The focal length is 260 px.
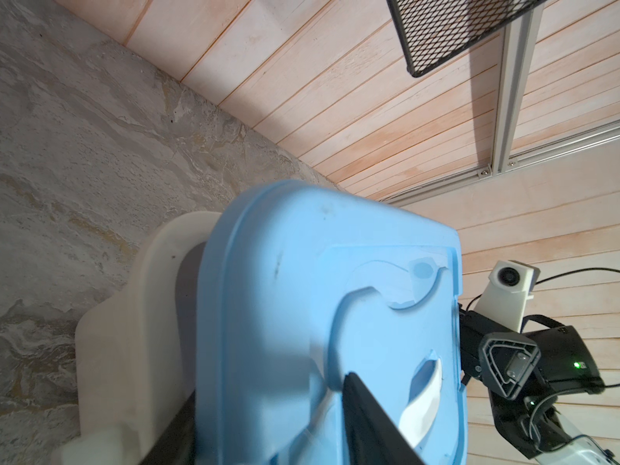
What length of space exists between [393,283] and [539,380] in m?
0.359

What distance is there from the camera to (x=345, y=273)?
0.102 meters

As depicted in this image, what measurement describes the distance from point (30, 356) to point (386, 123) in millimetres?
605

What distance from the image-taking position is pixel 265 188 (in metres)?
0.079

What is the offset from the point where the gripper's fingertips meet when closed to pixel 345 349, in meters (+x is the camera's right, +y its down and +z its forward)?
(0.025, -0.013, 0.006)

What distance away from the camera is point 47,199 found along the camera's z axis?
0.620 feet

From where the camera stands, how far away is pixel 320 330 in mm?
89

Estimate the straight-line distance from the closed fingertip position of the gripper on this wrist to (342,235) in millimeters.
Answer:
58

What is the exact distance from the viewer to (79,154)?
21.7 cm

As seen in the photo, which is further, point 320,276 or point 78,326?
point 78,326

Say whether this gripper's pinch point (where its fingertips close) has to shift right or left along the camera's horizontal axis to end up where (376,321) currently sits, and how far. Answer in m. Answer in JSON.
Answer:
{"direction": "right", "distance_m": 0.042}

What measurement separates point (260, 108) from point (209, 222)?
0.370 m

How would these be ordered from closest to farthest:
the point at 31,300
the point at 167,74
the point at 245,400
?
the point at 245,400, the point at 31,300, the point at 167,74

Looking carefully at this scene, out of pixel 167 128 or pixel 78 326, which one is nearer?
pixel 78 326

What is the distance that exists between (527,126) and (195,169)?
29.74 inches

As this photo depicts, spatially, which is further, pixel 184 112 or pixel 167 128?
pixel 184 112

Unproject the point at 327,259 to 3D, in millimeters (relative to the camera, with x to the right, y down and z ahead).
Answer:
(5, 9, 92)

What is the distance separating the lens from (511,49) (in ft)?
1.255

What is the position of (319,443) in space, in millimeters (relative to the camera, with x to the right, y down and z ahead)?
(3, 65, 85)

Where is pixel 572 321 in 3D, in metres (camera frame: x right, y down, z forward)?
(0.657, 0.210, 0.739)

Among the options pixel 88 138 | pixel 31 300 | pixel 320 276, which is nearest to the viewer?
pixel 320 276

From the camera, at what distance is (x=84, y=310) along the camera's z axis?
0.630 ft

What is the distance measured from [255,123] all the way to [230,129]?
6.4cm

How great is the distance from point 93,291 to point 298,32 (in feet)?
1.152

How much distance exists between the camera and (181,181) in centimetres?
30.6

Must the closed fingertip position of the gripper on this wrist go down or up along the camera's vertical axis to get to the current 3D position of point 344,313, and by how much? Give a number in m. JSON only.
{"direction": "up", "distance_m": 0.025}

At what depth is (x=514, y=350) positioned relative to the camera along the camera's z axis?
1.008 feet
